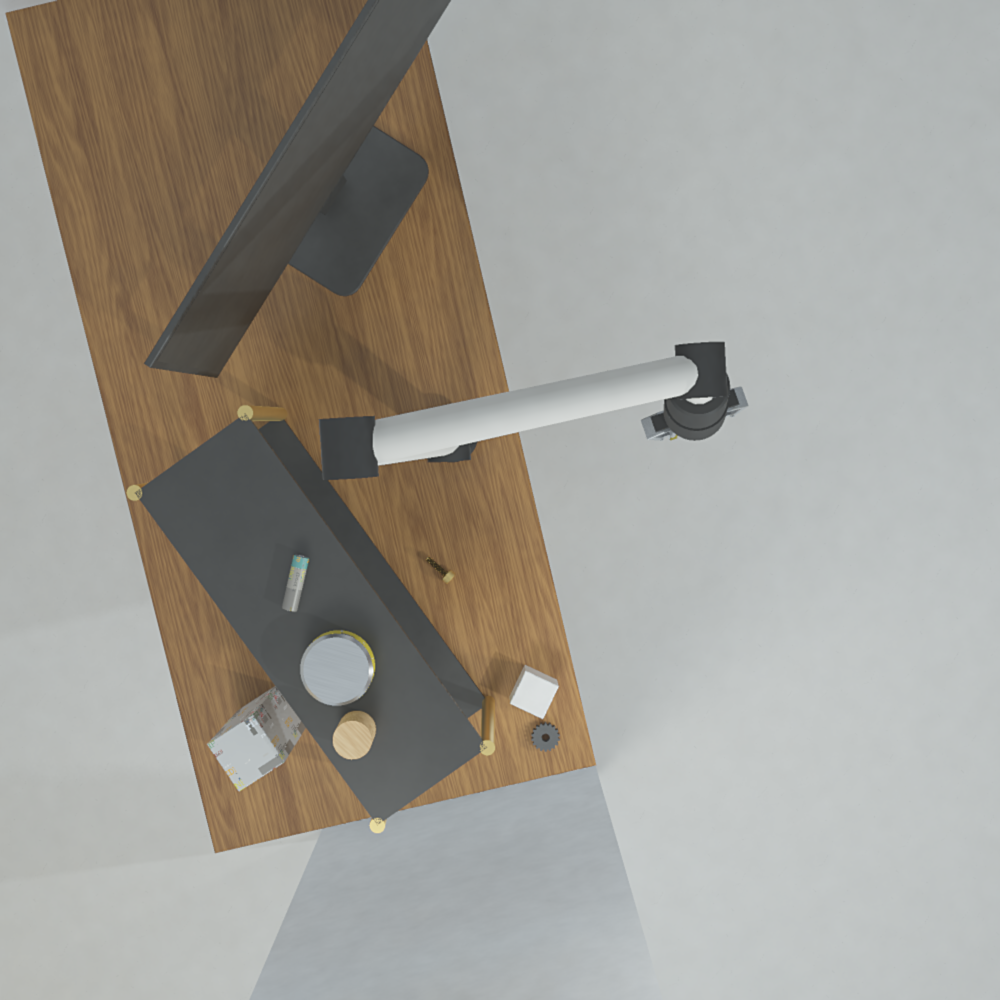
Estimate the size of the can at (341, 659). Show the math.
True size ~ 8.8 cm
Edge pixels: (320, 701), (354, 634)
Size in the image = sqrt((354 - 320)**2 + (701 - 634)**2) = 75 px
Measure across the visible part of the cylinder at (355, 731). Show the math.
True size ~ 5.6 cm
Edge pixels: (344, 756), (365, 713)
Size in the image = sqrt((365 - 344)**2 + (756 - 713)**2) = 48 px
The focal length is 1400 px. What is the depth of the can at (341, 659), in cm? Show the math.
Distance from the camera = focal length * true size / size in the image = 1400 * 8.8 / 75 = 164.3 cm
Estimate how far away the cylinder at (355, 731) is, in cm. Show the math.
Distance from the camera = focal length * true size / size in the image = 1400 * 5.6 / 48 = 163.3 cm
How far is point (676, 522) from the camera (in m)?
2.793
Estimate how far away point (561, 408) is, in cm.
141.7
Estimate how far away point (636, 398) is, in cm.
145.5
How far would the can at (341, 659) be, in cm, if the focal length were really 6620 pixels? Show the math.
Distance from the camera = focal length * true size / size in the image = 6620 * 8.8 / 75 = 776.7 cm
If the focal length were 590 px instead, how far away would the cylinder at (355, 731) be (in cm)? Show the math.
Distance from the camera = focal length * true size / size in the image = 590 * 5.6 / 48 = 68.8 cm
